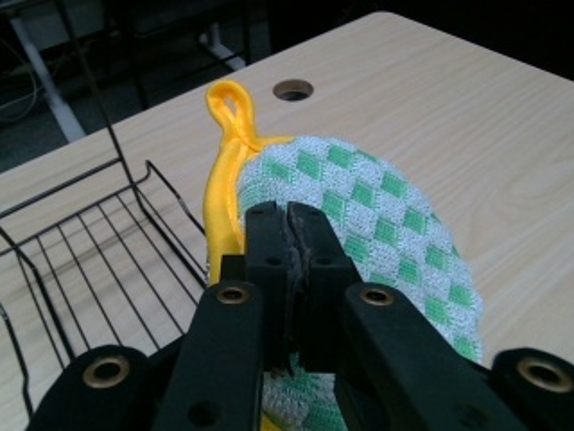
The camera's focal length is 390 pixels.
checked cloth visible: 1.
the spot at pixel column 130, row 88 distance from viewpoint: 164.0 cm.
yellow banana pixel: Not in frame.
